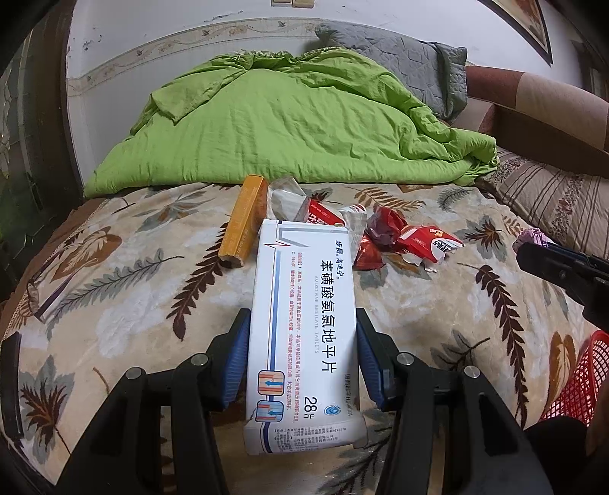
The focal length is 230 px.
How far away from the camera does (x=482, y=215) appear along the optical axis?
404 mm

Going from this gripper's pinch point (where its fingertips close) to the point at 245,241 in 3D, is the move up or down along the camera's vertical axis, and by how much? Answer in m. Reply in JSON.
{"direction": "up", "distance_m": 0.049}

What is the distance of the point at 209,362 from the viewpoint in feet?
0.24

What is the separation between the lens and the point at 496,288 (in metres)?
0.24

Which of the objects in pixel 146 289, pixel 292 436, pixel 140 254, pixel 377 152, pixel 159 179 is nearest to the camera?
pixel 292 436

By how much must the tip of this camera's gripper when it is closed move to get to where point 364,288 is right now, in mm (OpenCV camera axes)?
(69, 4, 121)

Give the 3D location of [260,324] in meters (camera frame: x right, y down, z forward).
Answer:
(-0.019, 0.032, 0.103)

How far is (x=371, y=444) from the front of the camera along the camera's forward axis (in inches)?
4.63

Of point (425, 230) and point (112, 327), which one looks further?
point (425, 230)

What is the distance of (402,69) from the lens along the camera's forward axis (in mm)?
623

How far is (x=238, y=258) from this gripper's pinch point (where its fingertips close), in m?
0.15

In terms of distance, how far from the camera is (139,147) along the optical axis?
1.485 ft

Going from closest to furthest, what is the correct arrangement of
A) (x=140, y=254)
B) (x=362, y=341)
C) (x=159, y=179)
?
(x=362, y=341) → (x=140, y=254) → (x=159, y=179)

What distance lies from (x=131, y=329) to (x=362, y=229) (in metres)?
0.28

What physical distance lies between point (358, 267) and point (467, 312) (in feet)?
0.48

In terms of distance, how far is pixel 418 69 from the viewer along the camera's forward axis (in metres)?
0.62

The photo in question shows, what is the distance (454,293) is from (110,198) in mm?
755

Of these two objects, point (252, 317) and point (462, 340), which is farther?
point (462, 340)

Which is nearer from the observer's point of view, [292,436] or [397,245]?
[292,436]

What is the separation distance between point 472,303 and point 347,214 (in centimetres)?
19.0

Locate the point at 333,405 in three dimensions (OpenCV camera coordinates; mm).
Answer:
(14, 66, 86)

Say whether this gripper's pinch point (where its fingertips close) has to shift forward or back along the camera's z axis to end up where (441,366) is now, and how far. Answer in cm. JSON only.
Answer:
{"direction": "forward", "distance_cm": 3.4}

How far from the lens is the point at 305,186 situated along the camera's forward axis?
50.2 cm

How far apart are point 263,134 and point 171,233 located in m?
0.33

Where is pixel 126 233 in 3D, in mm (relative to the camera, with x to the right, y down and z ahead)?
(-317, -36, 333)

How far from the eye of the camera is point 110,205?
1.413 feet

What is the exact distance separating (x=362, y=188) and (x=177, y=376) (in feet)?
1.66
